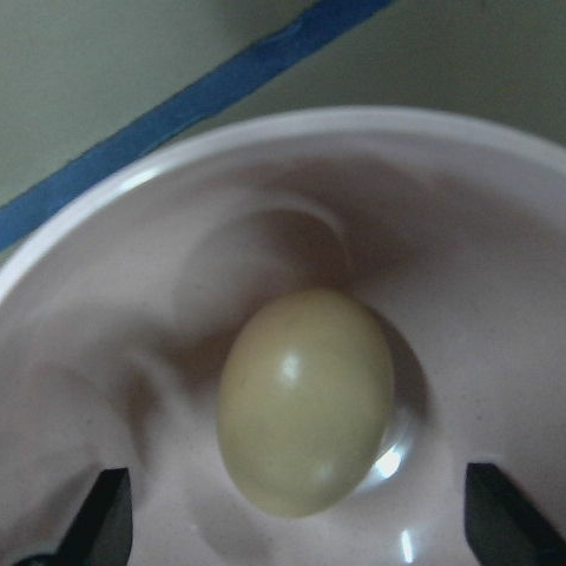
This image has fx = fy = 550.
Prompt: Does the width of the egg exceed 3.1 centimetres?
Response: Yes

Prompt: Determine the distance from the bowl at (x=476, y=235) to the egg at (x=307, y=386). [cm] No need to be exact.
Response: 6

